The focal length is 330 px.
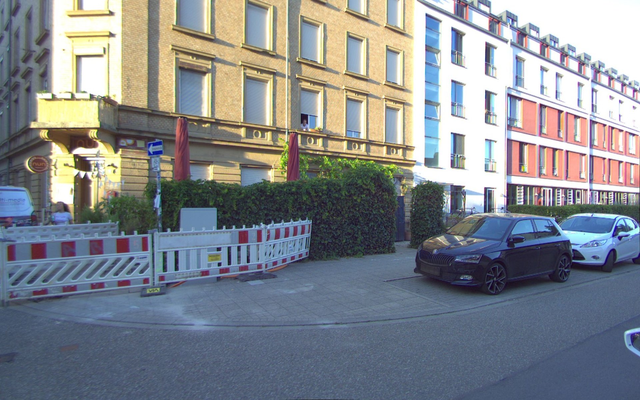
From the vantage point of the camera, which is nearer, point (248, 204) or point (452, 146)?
point (248, 204)

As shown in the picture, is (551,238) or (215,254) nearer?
(215,254)

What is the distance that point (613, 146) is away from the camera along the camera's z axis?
37974 millimetres

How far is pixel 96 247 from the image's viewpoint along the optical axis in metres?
5.66

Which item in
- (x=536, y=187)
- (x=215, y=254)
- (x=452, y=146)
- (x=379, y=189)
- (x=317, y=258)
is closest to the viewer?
(x=215, y=254)

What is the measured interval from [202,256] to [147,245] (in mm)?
998

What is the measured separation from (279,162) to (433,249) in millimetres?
10907

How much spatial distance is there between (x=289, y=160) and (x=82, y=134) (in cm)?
812

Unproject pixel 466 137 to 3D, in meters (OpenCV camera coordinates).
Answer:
(10.41, -4.50, 23.73)

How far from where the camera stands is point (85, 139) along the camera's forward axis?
1275 cm

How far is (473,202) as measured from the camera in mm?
24313

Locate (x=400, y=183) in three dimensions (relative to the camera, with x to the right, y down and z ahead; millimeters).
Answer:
(4937, -1152, 20665)

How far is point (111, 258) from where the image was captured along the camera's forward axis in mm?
5767

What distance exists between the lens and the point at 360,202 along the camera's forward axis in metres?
9.99

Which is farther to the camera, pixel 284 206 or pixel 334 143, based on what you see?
pixel 334 143

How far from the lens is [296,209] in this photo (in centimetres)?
898

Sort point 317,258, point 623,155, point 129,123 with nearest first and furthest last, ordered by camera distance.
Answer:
point 317,258, point 129,123, point 623,155

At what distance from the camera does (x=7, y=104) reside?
1937 cm

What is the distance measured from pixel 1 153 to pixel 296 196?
2162cm

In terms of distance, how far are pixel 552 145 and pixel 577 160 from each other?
20.4 ft

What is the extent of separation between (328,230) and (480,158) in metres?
19.6

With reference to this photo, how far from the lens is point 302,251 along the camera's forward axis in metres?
8.91

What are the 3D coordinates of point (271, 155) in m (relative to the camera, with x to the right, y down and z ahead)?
(-2.50, -2.21, 16.07)
